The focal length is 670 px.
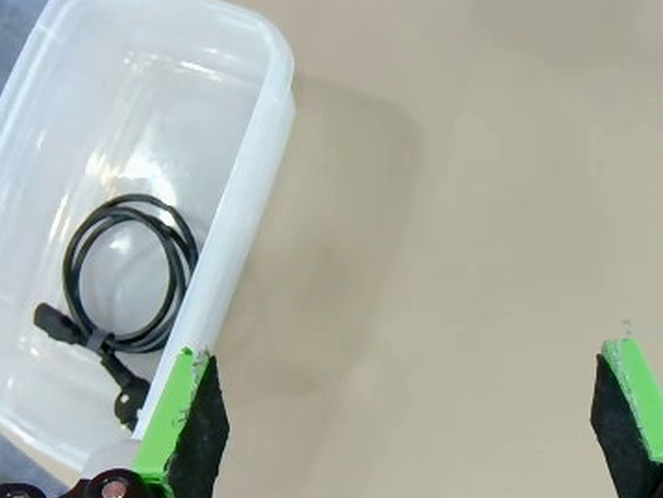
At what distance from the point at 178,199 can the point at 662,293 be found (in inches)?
15.28

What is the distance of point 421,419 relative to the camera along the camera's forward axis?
49.1 centimetres

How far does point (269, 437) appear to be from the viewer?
512 millimetres

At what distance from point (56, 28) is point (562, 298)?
43.7 cm

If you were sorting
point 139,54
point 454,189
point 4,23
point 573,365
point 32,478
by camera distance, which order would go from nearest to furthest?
point 573,365, point 454,189, point 139,54, point 32,478, point 4,23

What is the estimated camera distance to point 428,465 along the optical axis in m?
0.486

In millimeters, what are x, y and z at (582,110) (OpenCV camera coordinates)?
(195, -107, 491)

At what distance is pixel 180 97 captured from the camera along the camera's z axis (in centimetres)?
55.1

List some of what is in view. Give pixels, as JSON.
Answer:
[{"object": "clear plastic bin", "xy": [236, 221]}]

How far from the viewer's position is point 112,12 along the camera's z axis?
0.485 metres

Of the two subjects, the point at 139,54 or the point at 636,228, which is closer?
the point at 636,228

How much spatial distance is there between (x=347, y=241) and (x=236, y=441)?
18.2cm

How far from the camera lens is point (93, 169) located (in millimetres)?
555

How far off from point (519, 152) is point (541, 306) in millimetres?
119

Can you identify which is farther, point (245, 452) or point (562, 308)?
point (245, 452)

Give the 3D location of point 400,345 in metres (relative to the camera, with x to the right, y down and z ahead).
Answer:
(0.051, 0.073, 0.500)

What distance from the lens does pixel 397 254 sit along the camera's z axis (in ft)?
1.666

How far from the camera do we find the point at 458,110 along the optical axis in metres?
0.511
